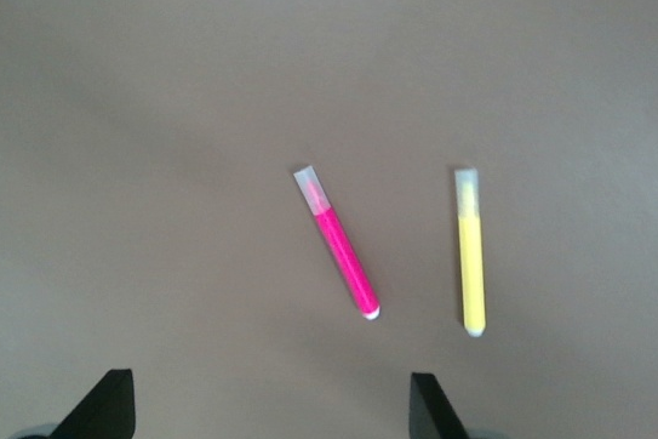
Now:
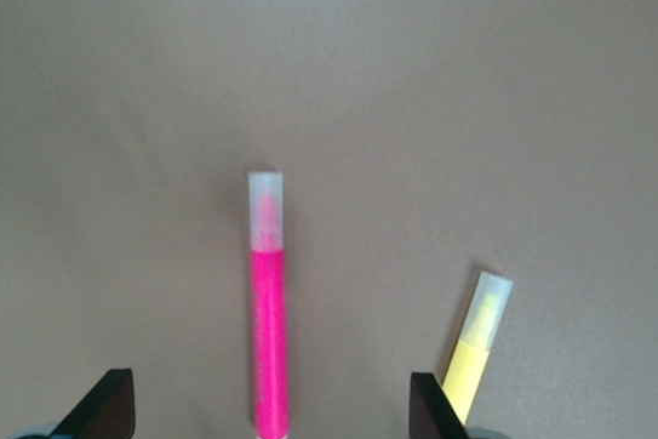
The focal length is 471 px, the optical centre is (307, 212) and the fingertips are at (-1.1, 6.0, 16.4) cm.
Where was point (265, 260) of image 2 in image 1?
[323, 217]
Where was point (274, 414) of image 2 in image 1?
[365, 298]
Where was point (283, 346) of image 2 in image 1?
[355, 260]
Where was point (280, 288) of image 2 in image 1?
[338, 229]
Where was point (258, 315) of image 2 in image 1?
[333, 249]
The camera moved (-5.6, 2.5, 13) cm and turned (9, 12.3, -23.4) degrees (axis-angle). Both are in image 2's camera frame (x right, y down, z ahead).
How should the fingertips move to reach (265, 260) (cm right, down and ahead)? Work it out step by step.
Match in image 1: (323, 217)
Lens distortion: small
With the camera's turn undone = (323, 217) rotated by (-9, -12.3, 23.4) degrees = (204, 276)
Parallax in x = 204 - 265 = -61 px
Pixels from centre = 204 - 307 = -103 px
Depth = (focal length * move right - pixels from centre * move ahead) / parallax = (471 * (-5.6) - (-103) * 13) / (-61) = (-2637.6 - (-1339)) / (-61) = -1298.6 / (-61) = 21.3 cm
Right of the camera = (x - centre x) * depth / focal length = (265 - 307) * 21.3 / 471 = -1.9 cm
Down from the camera = (y - centre y) * depth / focal length = (260 - 212) * 21.3 / 471 = 2.2 cm
From the fingertips = (right, down, depth) - fingertips = (-1.9, 2.2, 21.3) - (-1.1, 6.0, 16.4) = (-0.8, -3.8, 4.9) cm
Would closing now pinch that exact spot? no
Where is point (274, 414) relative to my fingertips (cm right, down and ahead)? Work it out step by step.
Match in image 1: (365, 298)
Lens distortion: small
With the camera's turn undone = (365, 298) rotated by (-9, -12.3, 23.4) degrees = (210, 372)
Parallax in x = 210 - 274 = -64 px
Pixels from centre = 210 - 307 = -97 px
Depth = (focal length * move right - pixels from centre * move ahead) / parallax = (471 * (-5.6) - (-97) * 13) / (-64) = (-2637.6 - (-1261)) / (-64) = -1376.6 / (-64) = 21.5 cm
Right of the camera = (x - centre x) * depth / focal length = (274 - 307) * 21.5 / 471 = -1.5 cm
Down from the camera = (y - centre y) * depth / focal length = (414 - 212) * 21.5 / 471 = 9.2 cm
From the fingertips = (right, down, depth) - fingertips = (-1.5, 9.2, 21.5) - (-1.1, 6.0, 16.4) = (-0.4, 3.2, 5.1) cm
Would closing now pinch that exact spot? no
